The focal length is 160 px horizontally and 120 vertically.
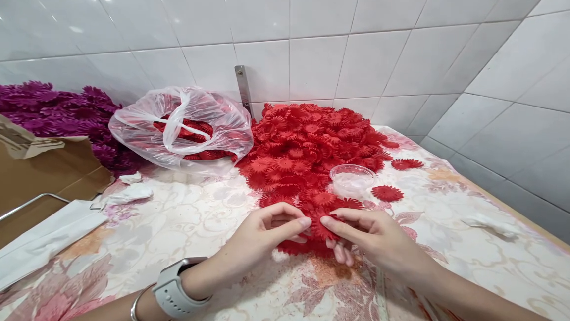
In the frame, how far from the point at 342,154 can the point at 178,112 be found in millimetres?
358

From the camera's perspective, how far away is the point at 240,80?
46.3 cm

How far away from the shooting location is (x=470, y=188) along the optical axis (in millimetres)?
330

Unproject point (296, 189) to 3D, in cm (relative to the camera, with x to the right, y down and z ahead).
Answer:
(2.1, 7.6, 31.1)

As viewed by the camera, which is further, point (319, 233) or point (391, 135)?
point (391, 135)

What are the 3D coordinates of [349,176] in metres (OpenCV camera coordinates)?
(0.121, 0.039, 0.309)

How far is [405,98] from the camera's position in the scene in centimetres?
54.1

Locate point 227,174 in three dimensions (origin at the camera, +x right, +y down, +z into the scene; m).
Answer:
(-0.138, 0.043, 0.364)

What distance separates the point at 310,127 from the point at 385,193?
225 millimetres

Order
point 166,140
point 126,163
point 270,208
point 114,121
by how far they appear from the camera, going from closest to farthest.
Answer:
point 270,208, point 166,140, point 114,121, point 126,163

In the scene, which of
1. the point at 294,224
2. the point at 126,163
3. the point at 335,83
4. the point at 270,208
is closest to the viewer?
the point at 294,224

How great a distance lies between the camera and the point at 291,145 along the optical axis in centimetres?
37.4

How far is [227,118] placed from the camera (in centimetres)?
36.1

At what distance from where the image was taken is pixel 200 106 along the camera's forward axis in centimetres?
32.7

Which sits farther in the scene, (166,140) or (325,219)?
(166,140)

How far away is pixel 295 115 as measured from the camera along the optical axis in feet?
1.15

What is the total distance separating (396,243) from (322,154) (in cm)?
22.4

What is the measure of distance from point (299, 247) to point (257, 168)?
17.8cm

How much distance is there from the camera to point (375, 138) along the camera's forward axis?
14.73 inches

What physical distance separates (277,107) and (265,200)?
0.861 ft

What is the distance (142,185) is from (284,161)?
1.091 feet

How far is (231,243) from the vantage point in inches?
6.40

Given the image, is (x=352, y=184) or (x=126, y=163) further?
(x=126, y=163)
